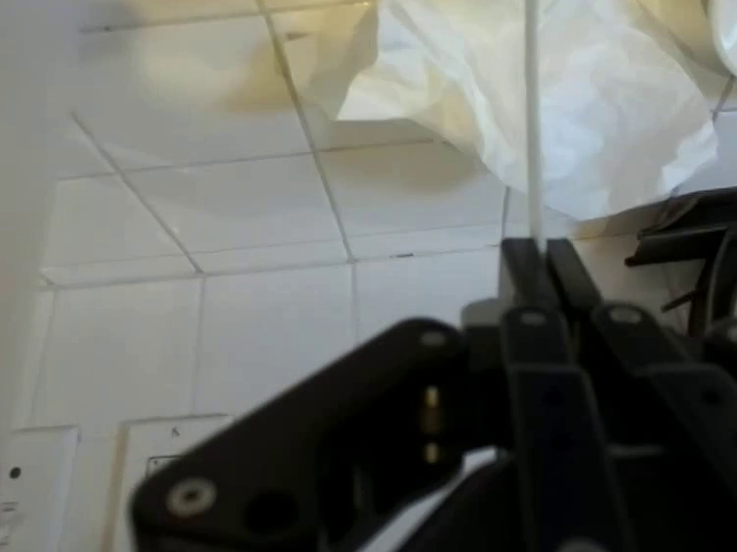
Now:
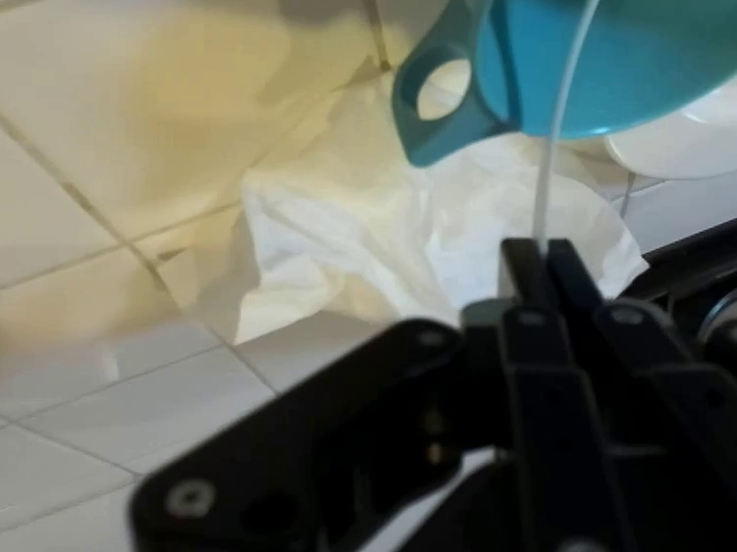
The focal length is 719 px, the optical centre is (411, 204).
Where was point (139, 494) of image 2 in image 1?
on the gripper
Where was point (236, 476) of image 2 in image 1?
on the gripper
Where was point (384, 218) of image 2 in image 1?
[493, 42]
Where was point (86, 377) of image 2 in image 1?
[192, 147]
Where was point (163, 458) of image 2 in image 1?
[228, 260]
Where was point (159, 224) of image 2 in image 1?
[297, 0]
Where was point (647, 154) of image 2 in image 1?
out of view
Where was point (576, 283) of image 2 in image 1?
on the gripper
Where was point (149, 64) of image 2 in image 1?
out of view
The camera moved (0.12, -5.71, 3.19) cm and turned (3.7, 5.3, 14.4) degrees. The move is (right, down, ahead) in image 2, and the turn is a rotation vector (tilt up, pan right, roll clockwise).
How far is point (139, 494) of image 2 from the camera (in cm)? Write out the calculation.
Same point in image 1: it moves with the camera, so can't triangulate
Depth ~ 8.4 cm
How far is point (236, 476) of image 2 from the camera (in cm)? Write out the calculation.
Same point in image 1: it moves with the camera, so can't triangulate
Depth ~ 8.9 cm
